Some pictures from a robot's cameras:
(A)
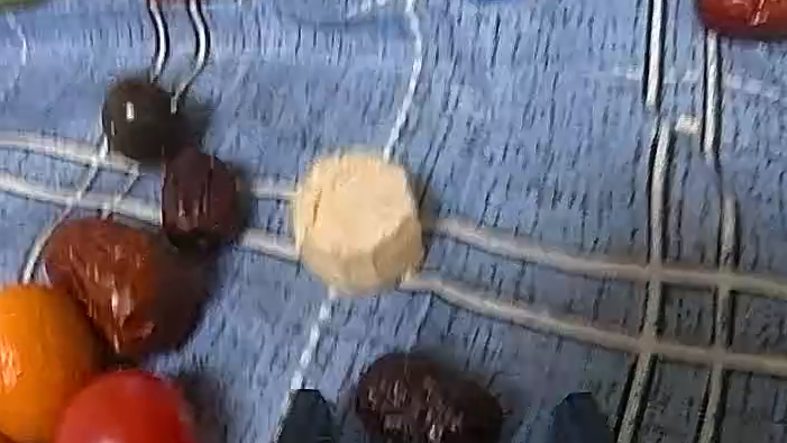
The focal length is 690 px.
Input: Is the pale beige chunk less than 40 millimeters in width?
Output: yes
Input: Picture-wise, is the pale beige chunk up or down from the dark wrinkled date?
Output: up
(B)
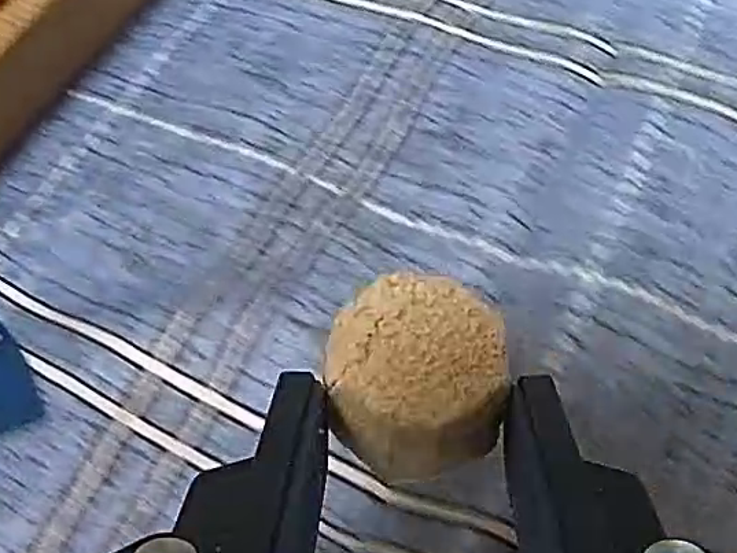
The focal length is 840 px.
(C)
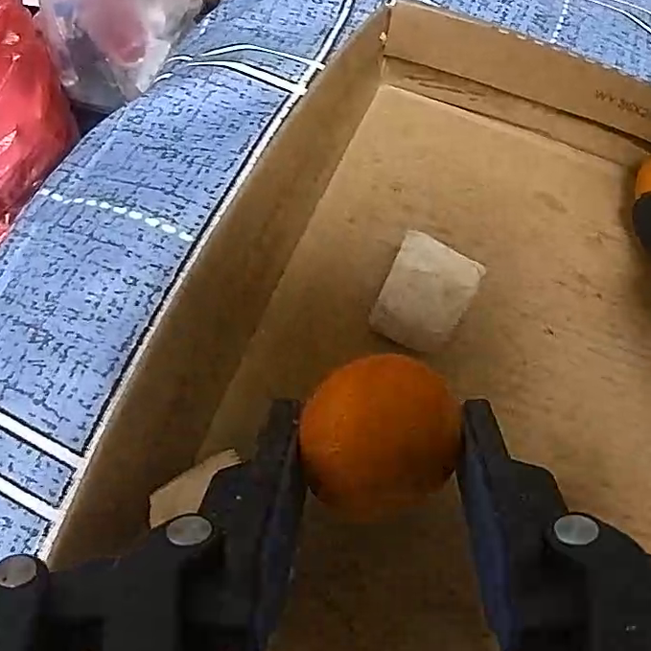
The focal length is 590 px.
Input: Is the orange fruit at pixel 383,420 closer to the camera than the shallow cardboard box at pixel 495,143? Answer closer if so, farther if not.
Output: closer
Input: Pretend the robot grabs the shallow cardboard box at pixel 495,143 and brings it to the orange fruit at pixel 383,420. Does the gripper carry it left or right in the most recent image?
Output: left
